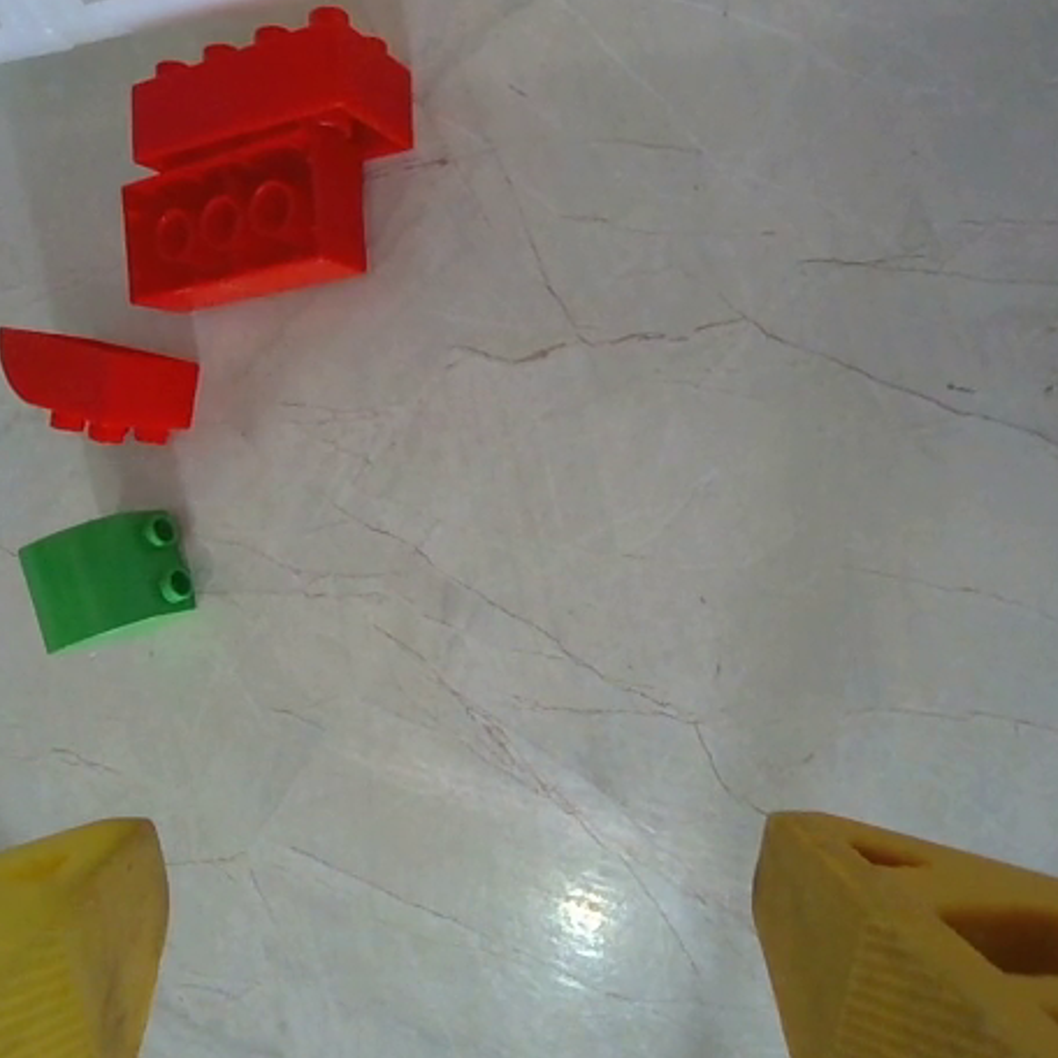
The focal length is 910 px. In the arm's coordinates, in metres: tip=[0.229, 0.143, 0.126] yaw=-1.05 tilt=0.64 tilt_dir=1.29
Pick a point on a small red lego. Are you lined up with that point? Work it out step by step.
Small red lego: pixel (256, 135)
Going straight down, the gripper lands at: (703, 674)
Gap right in the image ~ -0.095 m
Gap up in the image ~ 0.124 m
Image right, in the arm's axes = (cos(yaw), sin(yaw)) = (cos(-1.05), sin(-1.05)) = (0.498, -0.867)
Image up, in the arm's axes = (-sin(yaw), cos(yaw)) = (0.867, 0.498)
Move = gap right * image right + gap up * image up = -0.095 * (0.498, -0.867) + 0.124 * (0.867, 0.498) = (0.060, 0.144) m
Goal = tip + move = (0.229, 0.143) + (0.060, 0.144) = (0.289, 0.287) m
Length of the move = sqrt(0.060**2 + 0.144**2) = 0.156 m
Lined up (within 0.02 m)? 0.156 >= 0.02, so no
